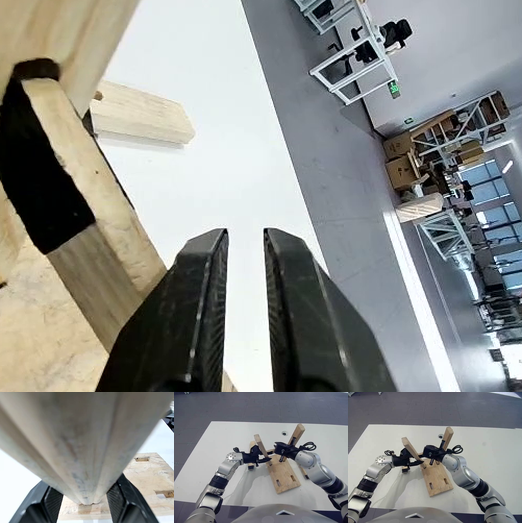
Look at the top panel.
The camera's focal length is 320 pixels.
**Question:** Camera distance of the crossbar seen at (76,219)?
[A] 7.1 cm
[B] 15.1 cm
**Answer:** A

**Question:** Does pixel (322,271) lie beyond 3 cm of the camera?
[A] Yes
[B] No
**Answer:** A

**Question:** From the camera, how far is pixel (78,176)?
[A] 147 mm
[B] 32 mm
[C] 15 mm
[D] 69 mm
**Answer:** D

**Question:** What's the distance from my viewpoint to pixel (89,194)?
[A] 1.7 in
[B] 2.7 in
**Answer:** B

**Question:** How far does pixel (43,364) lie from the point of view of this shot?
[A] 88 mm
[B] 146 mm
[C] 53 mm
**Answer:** B

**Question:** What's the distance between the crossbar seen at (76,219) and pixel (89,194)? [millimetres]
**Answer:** 7 mm

